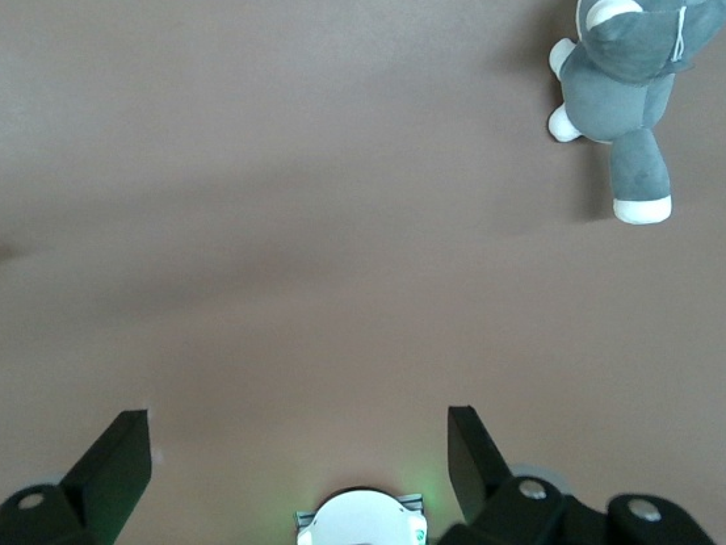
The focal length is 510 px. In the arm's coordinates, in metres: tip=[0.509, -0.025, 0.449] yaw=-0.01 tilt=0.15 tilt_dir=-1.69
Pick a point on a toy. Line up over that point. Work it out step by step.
Toy: at (654, 0)
Spot straight below the gripper: (325, 183)
Gap right in the picture ≈ 0.272 m
Gap up in the picture ≈ 0.173 m
Picture right, in the arm's axes = (cos(yaw), sin(yaw)) = (cos(-0.01), sin(-0.01)) = (1.000, -0.010)
Picture up, in the arm's axes = (-sin(yaw), cos(yaw)) = (0.010, 1.000)
Move = gap right × picture right + gap up × picture up = 0.272 × (1.000, -0.010) + 0.173 × (0.010, 1.000) = (0.274, 0.170) m
Goal = tip + move = (0.509, -0.025) + (0.274, 0.170) = (0.783, 0.145) m
Length of the move = √(0.274² + 0.170²) = 0.322 m
Already lined up (within 0.02 m)? 0.322 ≥ 0.02, so no
